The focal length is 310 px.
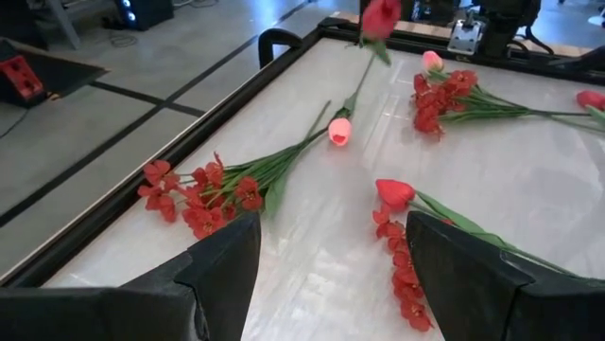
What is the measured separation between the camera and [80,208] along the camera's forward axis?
136.7 cm

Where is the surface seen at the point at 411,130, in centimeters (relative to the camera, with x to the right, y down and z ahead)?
(15.8, -6.4, 45.6)

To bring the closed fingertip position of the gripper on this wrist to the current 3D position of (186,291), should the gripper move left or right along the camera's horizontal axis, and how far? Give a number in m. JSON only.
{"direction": "left", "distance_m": 0.032}

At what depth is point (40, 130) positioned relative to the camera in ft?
5.804

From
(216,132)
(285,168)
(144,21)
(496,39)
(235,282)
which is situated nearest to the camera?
(235,282)

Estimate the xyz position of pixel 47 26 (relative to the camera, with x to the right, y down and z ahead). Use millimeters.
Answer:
(-2168, -1236, 2548)

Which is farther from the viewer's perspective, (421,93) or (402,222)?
(421,93)

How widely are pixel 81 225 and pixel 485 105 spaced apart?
1.822 feet

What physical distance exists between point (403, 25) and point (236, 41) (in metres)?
2.200

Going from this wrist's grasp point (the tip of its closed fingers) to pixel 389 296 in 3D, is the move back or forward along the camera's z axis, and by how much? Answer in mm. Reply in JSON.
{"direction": "forward", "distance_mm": 170}

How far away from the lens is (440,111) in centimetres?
46.3

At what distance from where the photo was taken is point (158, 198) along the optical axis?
33.9cm

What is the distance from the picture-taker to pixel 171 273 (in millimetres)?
63

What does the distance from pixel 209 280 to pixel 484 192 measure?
1.261 ft

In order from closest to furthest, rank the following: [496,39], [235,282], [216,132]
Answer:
[235,282]
[216,132]
[496,39]

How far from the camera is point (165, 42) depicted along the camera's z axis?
2631 mm

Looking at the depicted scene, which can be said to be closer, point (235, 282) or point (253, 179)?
point (235, 282)

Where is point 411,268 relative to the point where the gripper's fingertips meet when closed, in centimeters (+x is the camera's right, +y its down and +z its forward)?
(8.4, 6.5, 16.0)

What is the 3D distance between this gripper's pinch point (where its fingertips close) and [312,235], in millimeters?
222

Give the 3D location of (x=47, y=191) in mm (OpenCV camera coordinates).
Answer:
(-1230, 88, 1443)

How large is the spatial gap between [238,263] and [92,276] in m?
0.295

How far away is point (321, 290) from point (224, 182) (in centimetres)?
15.3

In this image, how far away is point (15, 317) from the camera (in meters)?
0.036

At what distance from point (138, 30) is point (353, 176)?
3.180 m

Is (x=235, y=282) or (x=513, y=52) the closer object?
(x=235, y=282)

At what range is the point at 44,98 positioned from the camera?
1.973 meters

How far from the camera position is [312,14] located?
3.060 metres
